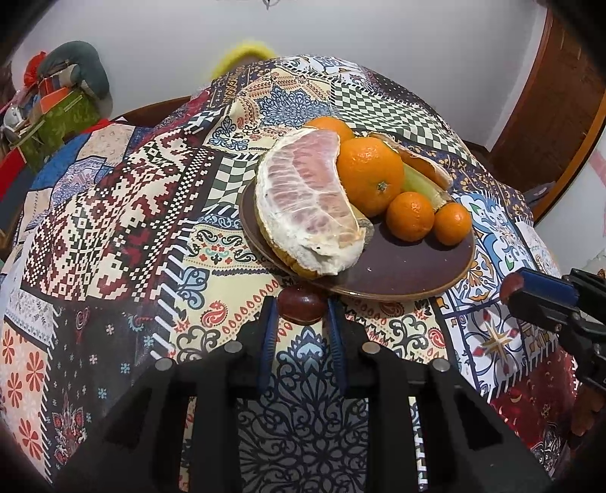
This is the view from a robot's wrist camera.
[request] Measure the width of the pomelo wedge near column 306, row 218 from the image.
[reply] Measured across, the pomelo wedge near column 306, row 218 comes to 5.0 cm.
[request] Which of the two, the patchwork cloth or the large orange near column 371, row 170, is further from the camera?
[reply] As for the patchwork cloth and the large orange near column 371, row 170, the farther away is the large orange.
[request] Given the dark brown plate and the pomelo wedge near column 306, row 218, return the one farther from the camera.
[reply] Ranking the dark brown plate and the pomelo wedge near column 306, row 218 by depth, the farther comes out as the dark brown plate.
